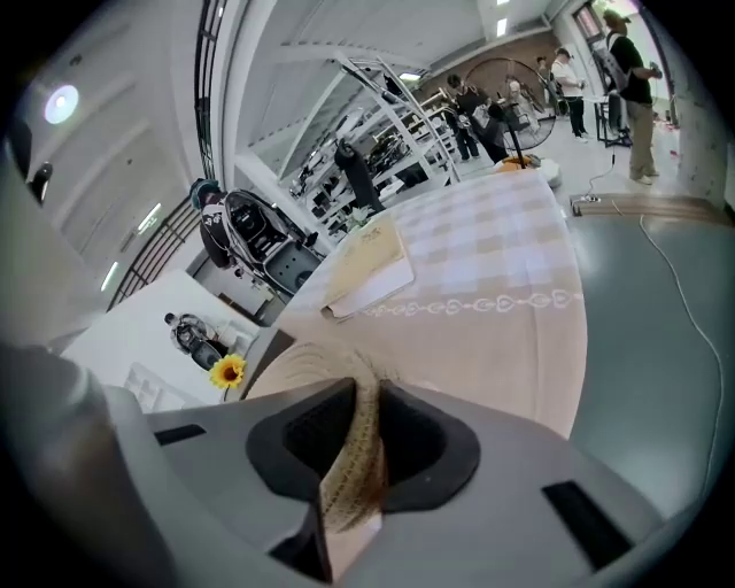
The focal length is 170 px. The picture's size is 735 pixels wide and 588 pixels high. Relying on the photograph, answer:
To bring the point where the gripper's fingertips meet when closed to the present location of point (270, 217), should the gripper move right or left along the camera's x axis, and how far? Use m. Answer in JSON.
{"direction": "left", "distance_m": 0.644}

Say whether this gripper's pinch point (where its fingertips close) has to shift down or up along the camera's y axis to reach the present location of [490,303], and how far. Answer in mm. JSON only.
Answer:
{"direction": "up", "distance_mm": 46}

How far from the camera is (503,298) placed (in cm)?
13.9

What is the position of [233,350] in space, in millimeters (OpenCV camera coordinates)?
(-2337, 947, 2493)

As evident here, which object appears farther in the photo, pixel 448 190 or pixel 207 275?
pixel 207 275

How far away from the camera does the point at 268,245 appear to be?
41.29 inches

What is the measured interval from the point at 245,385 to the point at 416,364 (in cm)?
32.4

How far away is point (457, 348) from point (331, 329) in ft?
0.705

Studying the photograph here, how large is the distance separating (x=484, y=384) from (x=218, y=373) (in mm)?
483

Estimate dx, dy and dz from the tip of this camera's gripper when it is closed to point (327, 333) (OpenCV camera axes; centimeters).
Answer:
(-6.5, 1.3, 19.1)

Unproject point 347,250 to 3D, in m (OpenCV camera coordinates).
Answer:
(-0.047, -0.098, 0.368)

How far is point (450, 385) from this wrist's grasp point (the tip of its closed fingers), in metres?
0.079

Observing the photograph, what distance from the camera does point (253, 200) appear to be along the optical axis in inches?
35.45

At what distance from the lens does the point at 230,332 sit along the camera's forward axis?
2371 mm

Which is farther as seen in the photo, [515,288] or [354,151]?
[354,151]

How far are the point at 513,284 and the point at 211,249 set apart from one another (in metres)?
1.481

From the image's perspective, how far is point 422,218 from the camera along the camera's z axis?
34.9 centimetres

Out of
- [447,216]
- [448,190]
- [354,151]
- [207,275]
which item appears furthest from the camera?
[207,275]

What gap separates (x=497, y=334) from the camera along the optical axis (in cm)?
12.5

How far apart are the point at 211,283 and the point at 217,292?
30.6 centimetres

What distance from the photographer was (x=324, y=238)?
8.760ft

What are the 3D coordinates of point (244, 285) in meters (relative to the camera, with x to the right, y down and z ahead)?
(-3.681, -0.317, 4.487)

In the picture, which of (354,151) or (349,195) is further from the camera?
(349,195)

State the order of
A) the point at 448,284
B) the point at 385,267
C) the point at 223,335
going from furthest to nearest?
the point at 223,335 → the point at 385,267 → the point at 448,284

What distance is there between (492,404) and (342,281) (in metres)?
0.246

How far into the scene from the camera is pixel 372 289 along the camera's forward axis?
24.7 centimetres

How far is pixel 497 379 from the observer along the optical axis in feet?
0.343
